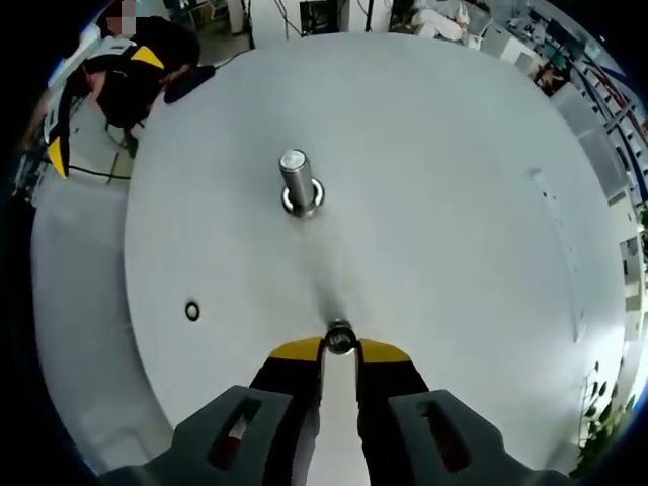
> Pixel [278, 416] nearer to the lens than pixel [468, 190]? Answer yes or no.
yes
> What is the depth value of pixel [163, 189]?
193 mm from the camera.
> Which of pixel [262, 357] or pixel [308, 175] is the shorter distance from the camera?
Pretty sure it's pixel [308, 175].
